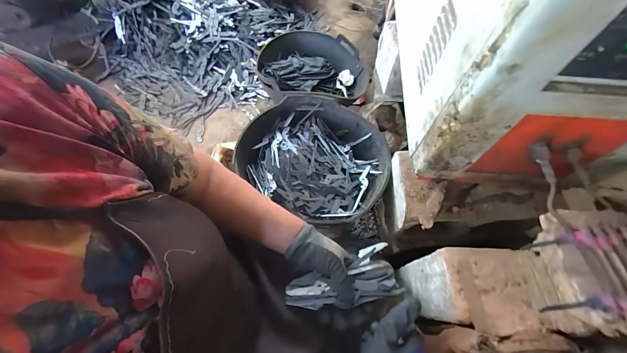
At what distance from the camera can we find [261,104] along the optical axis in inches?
51.94

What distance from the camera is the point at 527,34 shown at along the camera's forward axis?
308 mm

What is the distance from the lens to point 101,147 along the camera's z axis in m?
0.215

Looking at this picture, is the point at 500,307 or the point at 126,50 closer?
the point at 500,307

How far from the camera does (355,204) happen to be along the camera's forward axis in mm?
763

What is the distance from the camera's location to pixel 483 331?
1.339ft

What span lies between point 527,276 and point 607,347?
0.130 metres

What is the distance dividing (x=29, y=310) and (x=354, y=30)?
1.806 meters

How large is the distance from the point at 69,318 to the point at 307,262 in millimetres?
293

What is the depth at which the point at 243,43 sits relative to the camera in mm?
1467

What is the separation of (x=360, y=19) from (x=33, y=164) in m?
1.852

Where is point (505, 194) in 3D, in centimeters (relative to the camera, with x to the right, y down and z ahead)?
(46.5, 4.3, 65.8)

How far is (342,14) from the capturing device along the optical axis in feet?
5.851

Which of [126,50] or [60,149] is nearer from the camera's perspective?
[60,149]

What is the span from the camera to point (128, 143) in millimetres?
247

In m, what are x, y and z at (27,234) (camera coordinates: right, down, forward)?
(-0.177, 0.036, 0.168)

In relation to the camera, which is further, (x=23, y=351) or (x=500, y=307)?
(x=500, y=307)

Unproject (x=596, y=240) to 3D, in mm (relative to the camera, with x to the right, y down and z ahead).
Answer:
(415, 94, 398)

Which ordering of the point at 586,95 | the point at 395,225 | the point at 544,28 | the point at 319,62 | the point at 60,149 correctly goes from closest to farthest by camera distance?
the point at 60,149
the point at 544,28
the point at 586,95
the point at 395,225
the point at 319,62

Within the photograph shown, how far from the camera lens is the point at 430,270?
557 millimetres

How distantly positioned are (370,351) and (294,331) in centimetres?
13.7

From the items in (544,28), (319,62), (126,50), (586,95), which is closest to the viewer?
(544,28)

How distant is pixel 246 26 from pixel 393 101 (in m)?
0.988
